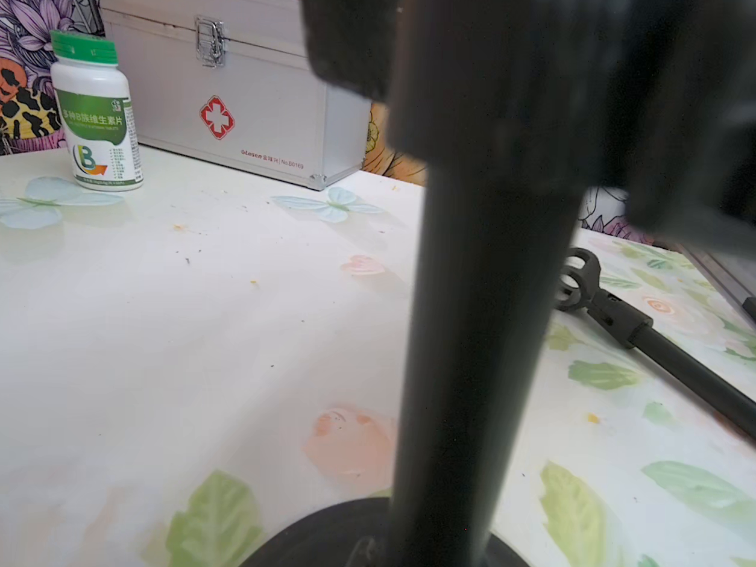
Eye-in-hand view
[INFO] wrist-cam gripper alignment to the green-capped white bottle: 10 in to the left and 3 in up
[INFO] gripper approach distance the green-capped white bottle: 12 in
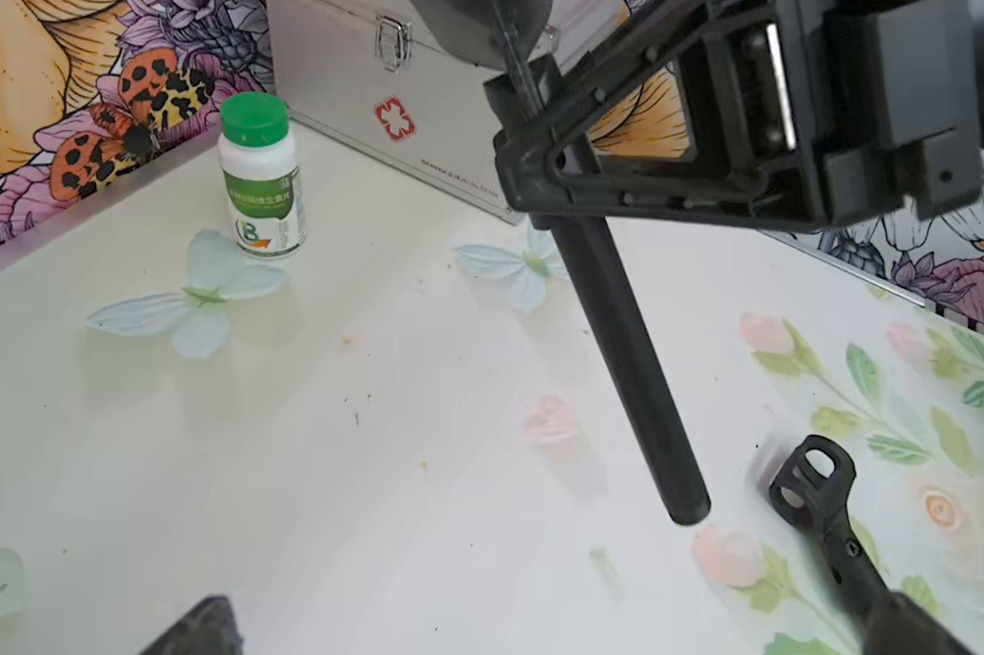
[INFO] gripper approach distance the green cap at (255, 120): 14 in
